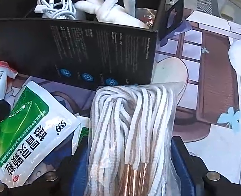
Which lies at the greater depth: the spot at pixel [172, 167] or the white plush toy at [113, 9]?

The white plush toy at [113, 9].

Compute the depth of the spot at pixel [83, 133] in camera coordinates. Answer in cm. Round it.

14 centimeters.

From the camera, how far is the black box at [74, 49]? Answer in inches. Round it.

5 inches.

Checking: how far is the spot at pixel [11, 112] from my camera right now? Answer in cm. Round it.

14 centimeters.

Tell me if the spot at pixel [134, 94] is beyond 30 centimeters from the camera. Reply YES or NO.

NO.

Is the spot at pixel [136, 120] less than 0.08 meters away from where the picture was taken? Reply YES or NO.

NO.

